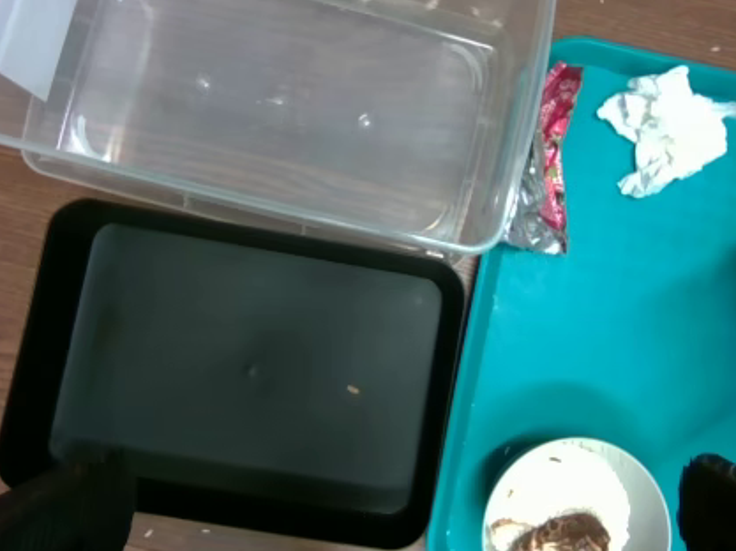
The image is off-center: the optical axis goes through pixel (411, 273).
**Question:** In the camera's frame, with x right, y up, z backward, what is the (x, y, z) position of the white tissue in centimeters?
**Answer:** 18.2, 10.9, -40.2

